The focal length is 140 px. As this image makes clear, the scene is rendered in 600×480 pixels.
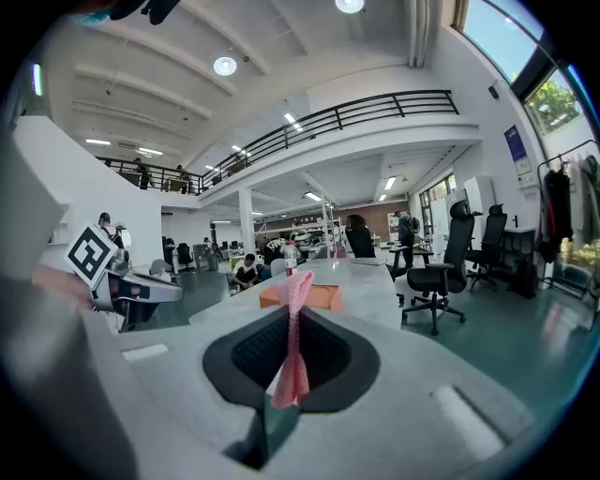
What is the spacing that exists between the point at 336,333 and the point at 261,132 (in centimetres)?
446.0

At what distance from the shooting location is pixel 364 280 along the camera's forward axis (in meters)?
0.648

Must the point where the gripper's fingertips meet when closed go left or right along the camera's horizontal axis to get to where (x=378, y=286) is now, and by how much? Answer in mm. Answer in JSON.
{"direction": "right", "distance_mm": 367}

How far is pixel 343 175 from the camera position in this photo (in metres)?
3.699

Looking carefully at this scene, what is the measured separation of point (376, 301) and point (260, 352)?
50.7cm

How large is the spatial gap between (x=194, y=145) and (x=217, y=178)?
1.565 m

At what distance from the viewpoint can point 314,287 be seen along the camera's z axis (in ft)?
1.582

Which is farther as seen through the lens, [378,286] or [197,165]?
[197,165]

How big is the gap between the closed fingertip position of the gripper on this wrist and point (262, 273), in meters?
1.818

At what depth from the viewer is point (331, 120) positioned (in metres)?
2.508

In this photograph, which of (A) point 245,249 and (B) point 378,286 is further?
(A) point 245,249

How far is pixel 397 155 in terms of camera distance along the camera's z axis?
2526 mm

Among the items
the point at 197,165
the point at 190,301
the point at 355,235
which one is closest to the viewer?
the point at 355,235

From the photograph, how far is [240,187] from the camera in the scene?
351.9cm

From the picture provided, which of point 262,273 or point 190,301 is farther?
point 190,301

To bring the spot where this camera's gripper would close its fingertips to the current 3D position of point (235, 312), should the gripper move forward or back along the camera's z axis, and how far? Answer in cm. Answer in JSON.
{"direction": "forward", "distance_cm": 35.5}

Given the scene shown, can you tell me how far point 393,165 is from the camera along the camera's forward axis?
2995 millimetres

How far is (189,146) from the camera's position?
3843 millimetres

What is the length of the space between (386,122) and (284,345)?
3.149m

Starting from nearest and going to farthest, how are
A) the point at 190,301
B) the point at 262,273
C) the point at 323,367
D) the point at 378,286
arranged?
1. the point at 323,367
2. the point at 378,286
3. the point at 262,273
4. the point at 190,301

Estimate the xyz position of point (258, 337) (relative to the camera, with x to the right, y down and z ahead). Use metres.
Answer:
(-0.020, 0.053, 0.064)

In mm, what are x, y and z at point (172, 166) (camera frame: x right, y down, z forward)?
(-4621, -2596, 3956)

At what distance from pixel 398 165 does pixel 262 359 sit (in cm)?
435.1

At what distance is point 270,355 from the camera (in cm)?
7.1

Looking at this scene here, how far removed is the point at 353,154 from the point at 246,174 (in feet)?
8.294

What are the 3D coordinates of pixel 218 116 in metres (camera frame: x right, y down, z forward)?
(-2.319, -3.585, 3.191)

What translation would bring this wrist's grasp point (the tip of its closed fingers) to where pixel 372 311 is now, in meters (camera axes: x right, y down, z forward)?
(0.245, 0.183, 0.275)
